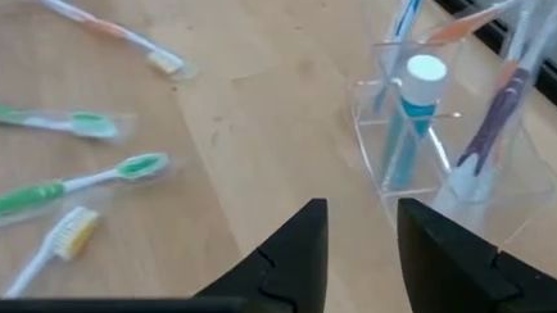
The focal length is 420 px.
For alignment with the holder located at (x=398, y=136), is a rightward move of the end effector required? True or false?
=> true
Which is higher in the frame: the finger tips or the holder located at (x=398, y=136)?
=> The holder located at (x=398, y=136) is higher in the frame.
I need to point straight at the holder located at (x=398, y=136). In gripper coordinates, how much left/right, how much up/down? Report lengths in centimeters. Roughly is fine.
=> Move the gripper 4 centimeters to the right and 3 centimeters down.
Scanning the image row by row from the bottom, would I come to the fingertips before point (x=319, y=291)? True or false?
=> False.
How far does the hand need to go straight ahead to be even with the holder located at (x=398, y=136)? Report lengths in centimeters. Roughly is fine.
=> Something like 14 centimeters.
